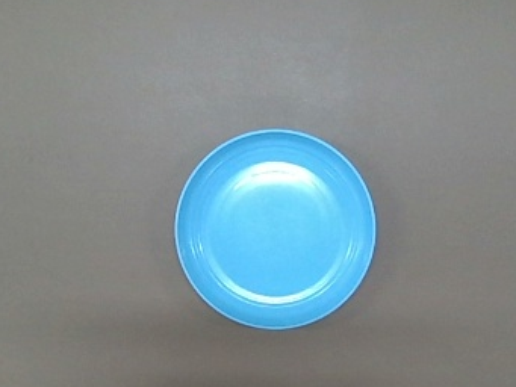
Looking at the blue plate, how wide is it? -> 19.5 cm
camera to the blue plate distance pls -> 59.0 cm
